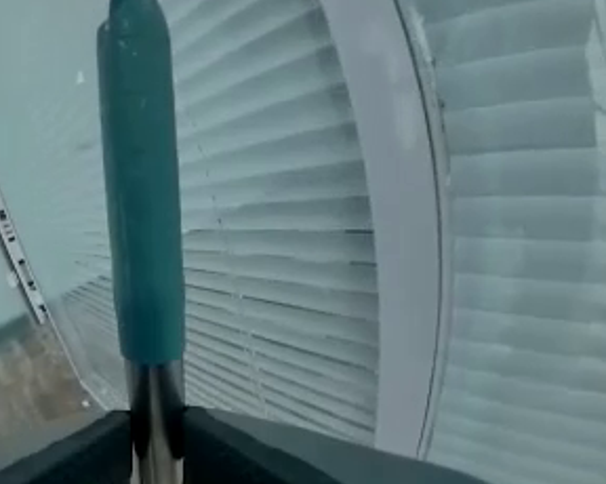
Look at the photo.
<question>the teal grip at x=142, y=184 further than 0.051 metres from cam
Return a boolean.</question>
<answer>True</answer>
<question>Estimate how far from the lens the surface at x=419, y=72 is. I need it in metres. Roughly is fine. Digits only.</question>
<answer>0.16</answer>
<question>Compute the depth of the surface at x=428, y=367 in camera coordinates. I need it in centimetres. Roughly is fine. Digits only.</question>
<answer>21</answer>
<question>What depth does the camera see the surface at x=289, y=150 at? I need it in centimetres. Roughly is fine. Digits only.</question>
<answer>22</answer>
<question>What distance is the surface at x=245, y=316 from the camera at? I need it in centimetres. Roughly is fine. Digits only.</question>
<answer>31</answer>
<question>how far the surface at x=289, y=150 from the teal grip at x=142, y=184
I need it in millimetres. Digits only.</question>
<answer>155</answer>
